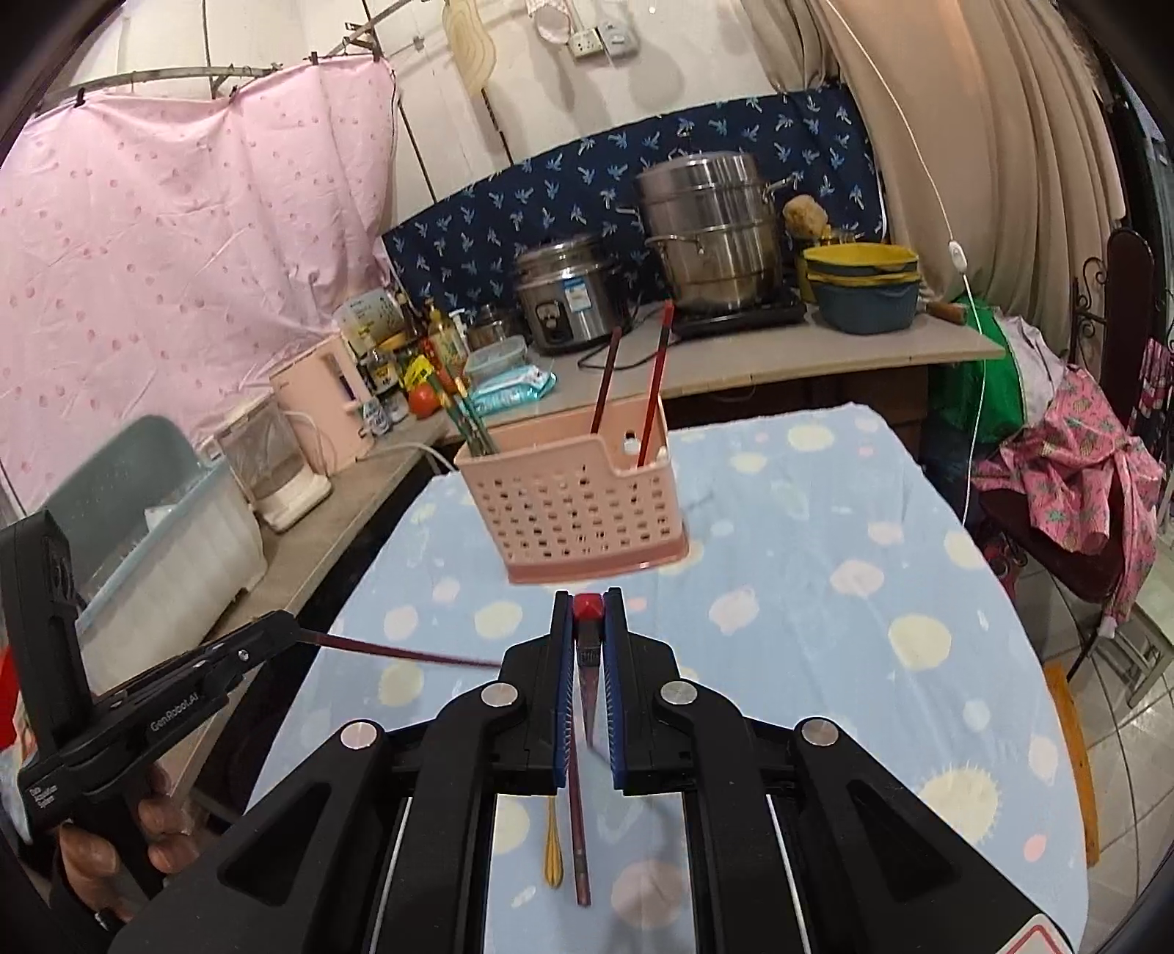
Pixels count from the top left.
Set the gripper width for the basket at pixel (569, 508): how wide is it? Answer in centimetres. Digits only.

18.0

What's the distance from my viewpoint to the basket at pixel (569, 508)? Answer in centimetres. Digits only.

40.0

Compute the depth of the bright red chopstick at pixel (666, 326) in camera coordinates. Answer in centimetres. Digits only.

36.4

